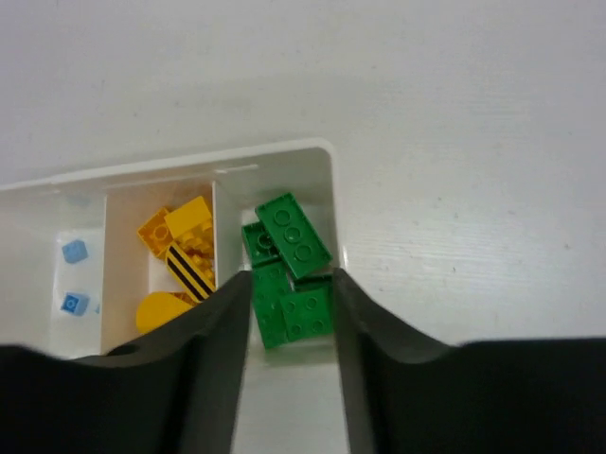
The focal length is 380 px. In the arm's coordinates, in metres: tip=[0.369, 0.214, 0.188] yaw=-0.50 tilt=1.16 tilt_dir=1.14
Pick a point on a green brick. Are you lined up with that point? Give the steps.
Green brick: pixel (308, 319)
Spot straight below the gripper: (323, 303)
Error right in the picture ≈ -0.011 m
Error up in the picture ≈ -0.011 m
Picture right, in the arm's axes = (cos(yaw), sin(yaw)) = (cos(-0.50), sin(-0.50)) = (0.878, -0.479)
Picture up, in the arm's axes = (-sin(yaw), cos(yaw)) = (0.479, 0.878)
Move = error right × picture right + error up × picture up = -0.011 × (0.878, -0.479) + (-0.011) × (0.479, 0.878) = (-0.015, -0.004) m
Goal = tip + move = (0.369, 0.214) + (-0.015, -0.004) = (0.354, 0.210) m
Length of the move = √((-0.015)² + (-0.004)²) = 0.016 m
Lined up (within 0.02 m)? 0.016 < 0.02, so yes
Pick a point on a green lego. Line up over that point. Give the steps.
Green lego: pixel (297, 241)
Spot straight below the gripper: (323, 303)
Error right in the picture ≈ -0.020 m
Error up in the picture ≈ 0.047 m
Picture right, in the arm's axes = (cos(yaw), sin(yaw)) = (cos(-0.50), sin(-0.50)) = (0.878, -0.479)
Picture up, in the arm's axes = (-sin(yaw), cos(yaw)) = (0.479, 0.878)
Move = error right × picture right + error up × picture up = -0.020 × (0.878, -0.479) + 0.047 × (0.479, 0.878) = (0.005, 0.051) m
Goal = tip + move = (0.369, 0.214) + (0.005, 0.051) = (0.374, 0.265) m
Length of the move = √(0.005² + 0.051²) = 0.051 m
Already lined up (within 0.02 m)? 0.051 ≥ 0.02, so no
